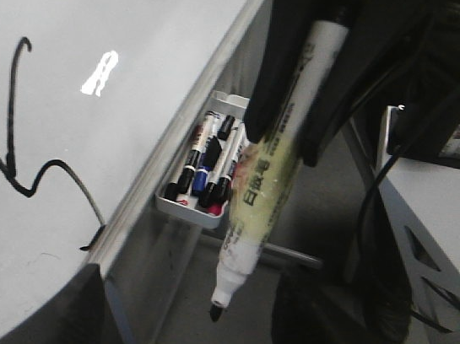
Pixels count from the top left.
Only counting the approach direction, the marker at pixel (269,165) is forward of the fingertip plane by 5.2 cm.
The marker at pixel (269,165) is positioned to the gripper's right.
